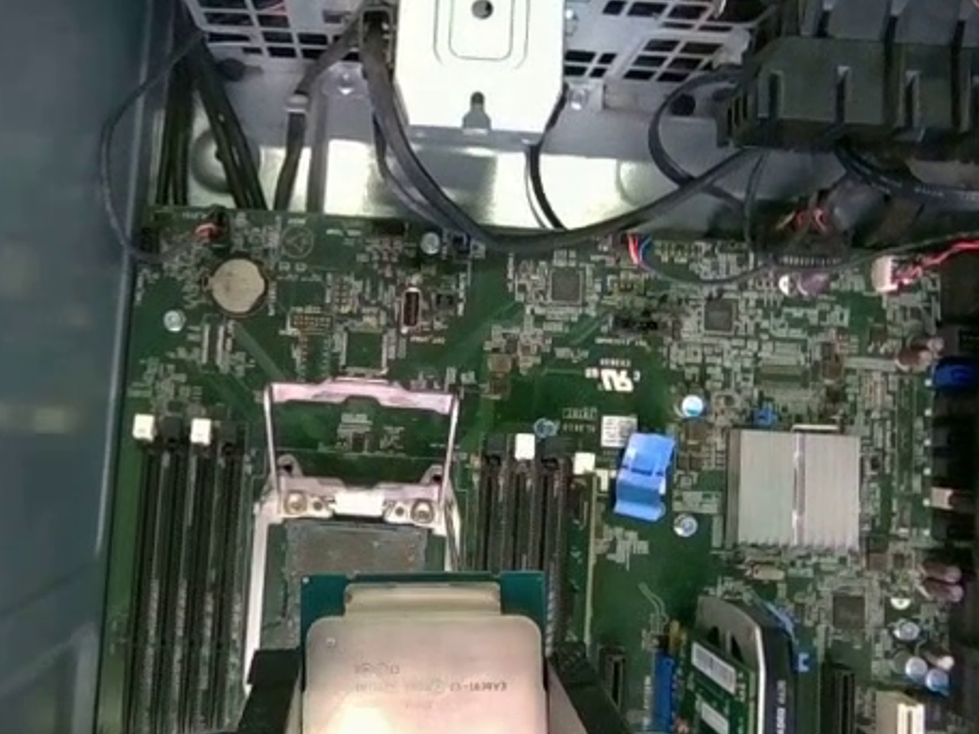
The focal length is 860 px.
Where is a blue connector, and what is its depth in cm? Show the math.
Pixel: (640, 490)
Edge pixels: (637, 517), (650, 435)
Size in pixels = √((650 − 637)² + (517 − 435)²) = 83 px
Actual size ≈ 3.0 cm
Depth = focal length × actual size ÷ size in pixels = 860 × 3.0 ÷ 83 = 31.1 cm
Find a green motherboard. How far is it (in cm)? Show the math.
Pixel: (563, 353)
Edge pixels: (117, 490), (927, 493)
Size in pixels = √((927 − 117)² + (493 − 490)²) = 810 px
Actual size ≈ 30.0 cm
Depth = focal length × actual size ÷ size in pixels = 860 × 30.0 ÷ 810 = 31.9 cm
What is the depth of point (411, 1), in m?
0.246
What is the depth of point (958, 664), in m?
0.300
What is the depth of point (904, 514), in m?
0.312
